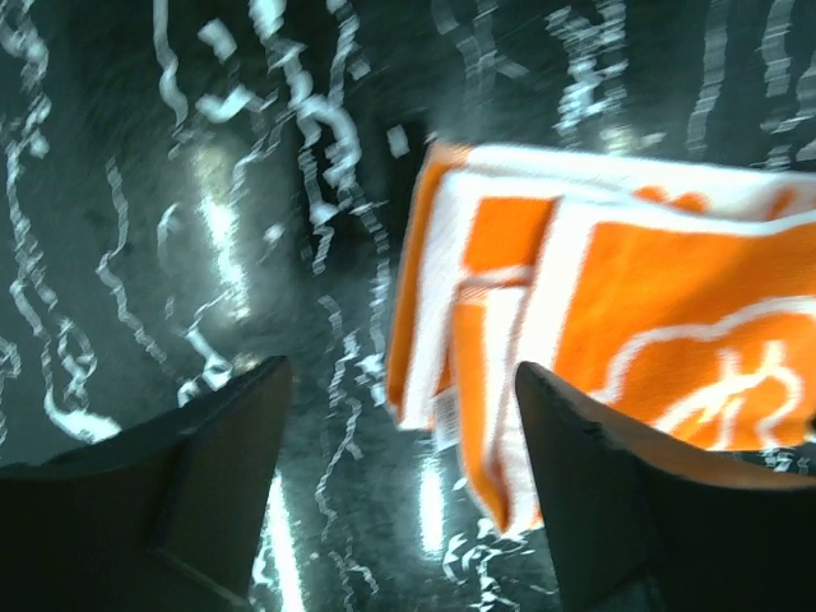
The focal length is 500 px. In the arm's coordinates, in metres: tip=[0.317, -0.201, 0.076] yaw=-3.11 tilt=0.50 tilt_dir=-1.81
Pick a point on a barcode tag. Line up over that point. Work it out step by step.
Barcode tag: at (446, 408)
Where the gripper would land: (382, 297)
Gap right in the picture ≈ 0.028 m
Gap up in the picture ≈ -0.053 m
Picture right, in the arm's axes = (cos(yaw), sin(yaw)) = (cos(-3.11), sin(-3.11)) = (-1.000, -0.032)
Picture up, in the arm's axes = (-sin(yaw), cos(yaw)) = (0.032, -1.000)
Move = gap right × picture right + gap up × picture up = 0.028 × (-1.000, -0.032) + (-0.053) × (0.032, -1.000) = (-0.030, 0.052) m
Goal = tip + move = (0.317, -0.201) + (-0.030, 0.052) = (0.287, -0.149) m
Length of the move = √((-0.030)² + 0.052²) = 0.060 m
Already lined up (within 0.02 m)? 0.060 ≥ 0.02, so no
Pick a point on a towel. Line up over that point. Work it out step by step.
Towel: at (653, 281)
Where the gripper would land: (382, 297)
Gap right in the picture ≈ 0.111 m
Gap up in the picture ≈ 0.009 m
Picture right, in the arm's axes = (cos(yaw), sin(yaw)) = (cos(-3.11), sin(-3.11)) = (-1.000, -0.032)
Picture up, in the arm's axes = (-sin(yaw), cos(yaw)) = (0.032, -1.000)
Move = gap right × picture right + gap up × picture up = 0.111 × (-1.000, -0.032) + 0.009 × (0.032, -1.000) = (-0.111, -0.013) m
Goal = tip + move = (0.317, -0.201) + (-0.111, -0.013) = (0.206, -0.214) m
Length of the move = √((-0.111)² + (-0.013)²) = 0.112 m
Already lined up (within 0.02 m)? 0.112 ≥ 0.02, so no
